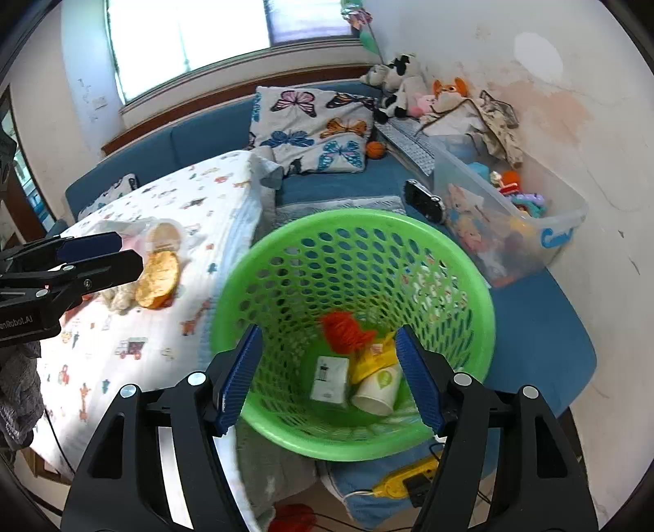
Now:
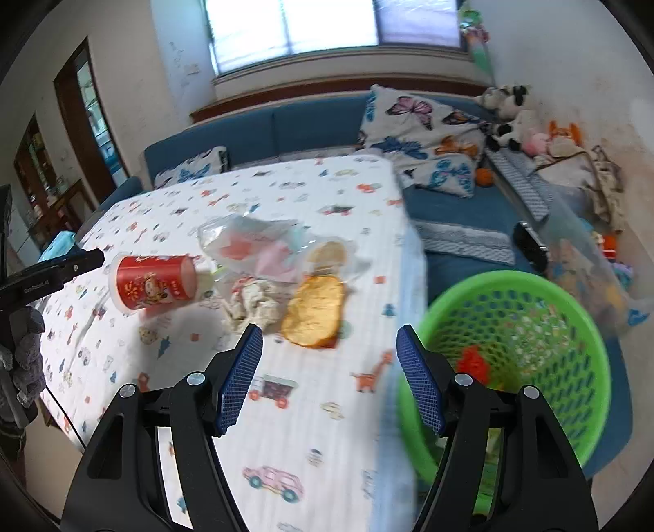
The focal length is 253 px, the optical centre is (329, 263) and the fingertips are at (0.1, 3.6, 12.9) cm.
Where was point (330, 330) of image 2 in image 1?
[165, 291]
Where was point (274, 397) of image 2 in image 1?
[133, 352]
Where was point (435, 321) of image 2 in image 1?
[246, 267]
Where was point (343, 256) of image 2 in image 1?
[178, 234]
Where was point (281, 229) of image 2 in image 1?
[140, 226]
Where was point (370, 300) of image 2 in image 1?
[199, 264]
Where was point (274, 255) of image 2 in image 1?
[133, 247]
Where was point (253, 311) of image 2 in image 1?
[116, 288]
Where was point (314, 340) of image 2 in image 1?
[152, 300]
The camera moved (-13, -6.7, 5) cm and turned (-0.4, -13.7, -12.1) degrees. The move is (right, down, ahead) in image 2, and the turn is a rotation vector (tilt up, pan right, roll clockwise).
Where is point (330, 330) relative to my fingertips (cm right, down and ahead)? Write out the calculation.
Match in image 1: (165, 291)
Lens distortion: too large to triangulate
Depth by eye ≈ 23.6 cm
Right of the camera ≈ 0.1 cm
Down from the camera ≈ 6.4 cm
From the fingertips = (right, down, depth) - fingertips = (0.1, 6.4, 23.6) - (0.1, 3.6, 12.9) = (0.0, 2.8, 10.7) cm
Between the fingers? no
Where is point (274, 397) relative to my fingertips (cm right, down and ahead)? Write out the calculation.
Match in image 1: (133, 352)
Lens distortion: significant, but it mostly cancels in the depth
Corrected for the turn = (133, 352) rotated by (0.4, 13.7, 12.1) degrees = (205, 307)
Parallax in y = 307 - 397 = -90 px
Pixels from centre = 307 - 263 = 44 px
Depth = (focal length * move down - pixels from centre * move ahead) / parallax = (253 * (-6.7) - 44 * 5) / (-90) = (-1695.1 - 220) / (-90) = -1915.1 / (-90) = 21.3 cm
Right of the camera ≈ -5.3 cm
Down from the camera ≈ 12.7 cm
From the fingertips = (right, down, depth) - fingertips = (-5.3, 12.7, 21.3) - (0.1, 3.6, 12.9) = (-5.4, 9.1, 8.4) cm
Between the fingers? no
